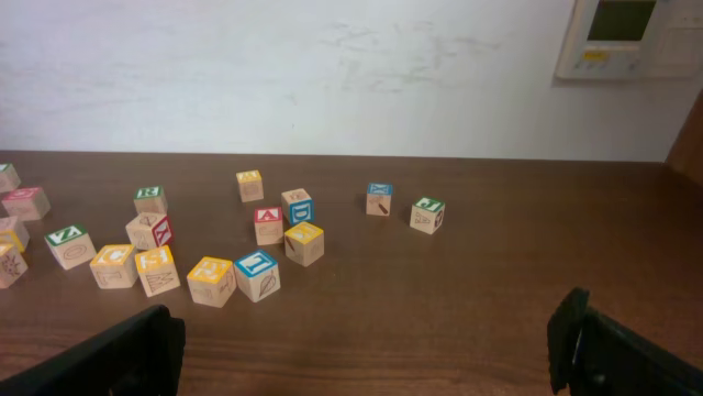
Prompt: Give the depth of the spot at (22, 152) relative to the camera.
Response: ~627 mm.

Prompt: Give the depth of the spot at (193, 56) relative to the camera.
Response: ~556 mm.

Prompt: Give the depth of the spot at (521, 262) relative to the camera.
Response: ~387 mm.

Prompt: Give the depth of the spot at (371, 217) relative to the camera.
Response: ~462 mm.

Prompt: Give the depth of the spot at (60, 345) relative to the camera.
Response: ~285 mm.

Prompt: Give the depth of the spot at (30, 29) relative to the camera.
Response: ~533 mm.

